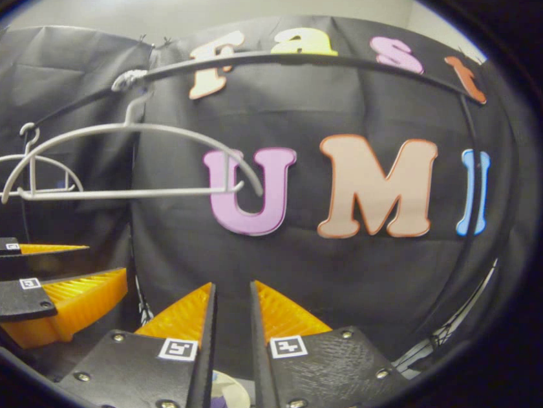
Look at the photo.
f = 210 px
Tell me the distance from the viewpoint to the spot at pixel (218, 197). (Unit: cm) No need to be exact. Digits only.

64

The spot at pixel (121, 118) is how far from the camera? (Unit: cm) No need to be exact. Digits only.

58

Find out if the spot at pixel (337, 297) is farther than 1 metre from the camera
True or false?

False

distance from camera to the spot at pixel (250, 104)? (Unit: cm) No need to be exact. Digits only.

59

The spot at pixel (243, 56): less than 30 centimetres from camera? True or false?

True

